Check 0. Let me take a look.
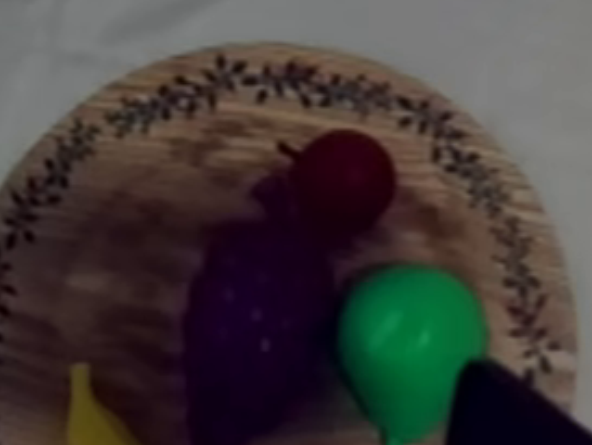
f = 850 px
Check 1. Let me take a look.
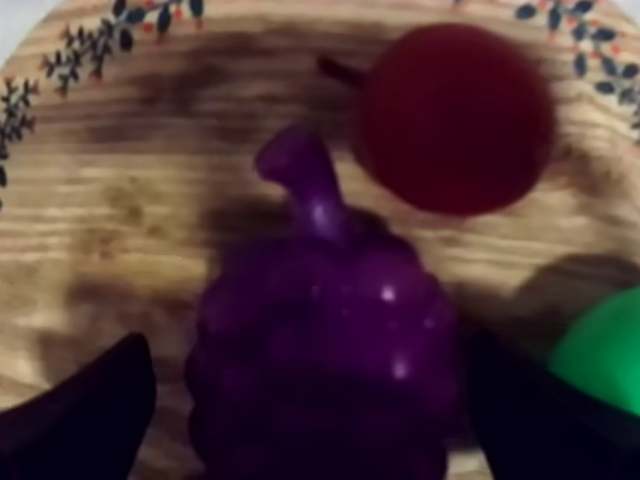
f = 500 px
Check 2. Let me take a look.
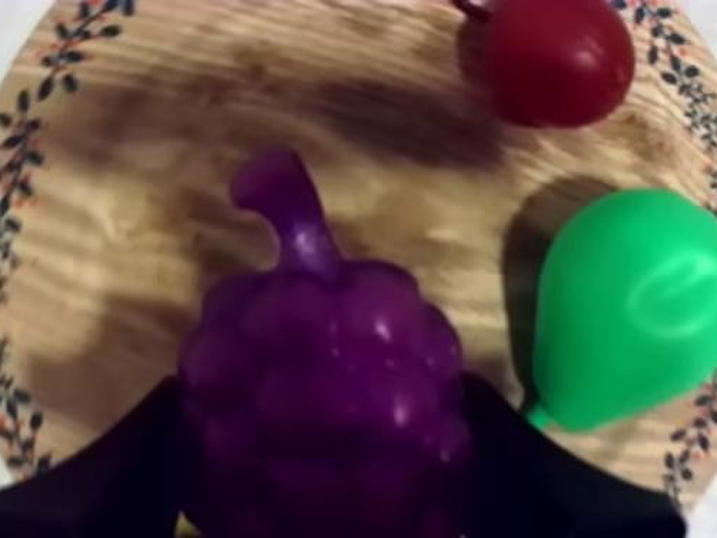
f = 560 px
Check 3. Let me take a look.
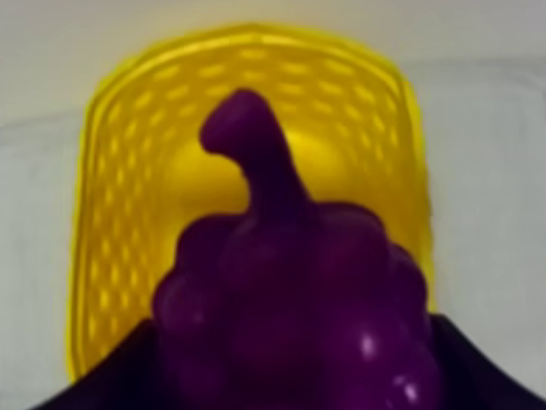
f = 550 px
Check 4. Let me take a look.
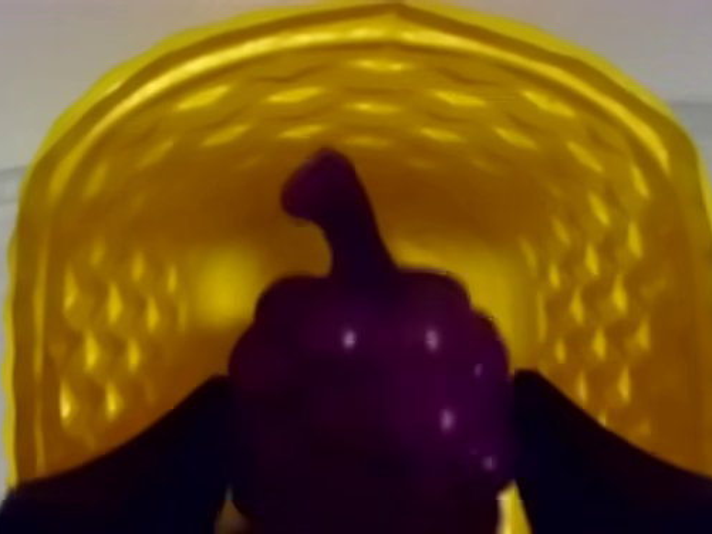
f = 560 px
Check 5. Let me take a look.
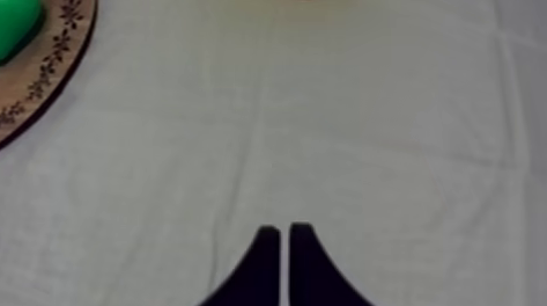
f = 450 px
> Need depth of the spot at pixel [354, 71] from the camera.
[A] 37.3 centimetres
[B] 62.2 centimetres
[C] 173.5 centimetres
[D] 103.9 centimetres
[A] 37.3 centimetres
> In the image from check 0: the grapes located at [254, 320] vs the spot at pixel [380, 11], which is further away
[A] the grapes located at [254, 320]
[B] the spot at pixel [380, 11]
[B] the spot at pixel [380, 11]
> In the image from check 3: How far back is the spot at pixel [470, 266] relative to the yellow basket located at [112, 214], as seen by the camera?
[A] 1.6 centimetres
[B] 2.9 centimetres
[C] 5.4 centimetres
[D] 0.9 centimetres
[C] 5.4 centimetres
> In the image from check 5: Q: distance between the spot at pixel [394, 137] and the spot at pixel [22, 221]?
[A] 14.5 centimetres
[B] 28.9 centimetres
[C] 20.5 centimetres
[B] 28.9 centimetres
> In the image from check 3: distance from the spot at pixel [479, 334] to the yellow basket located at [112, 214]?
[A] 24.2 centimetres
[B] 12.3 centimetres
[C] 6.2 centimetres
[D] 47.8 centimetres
[A] 24.2 centimetres
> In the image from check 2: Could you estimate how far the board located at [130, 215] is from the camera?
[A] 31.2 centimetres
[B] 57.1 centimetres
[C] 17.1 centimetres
[C] 17.1 centimetres
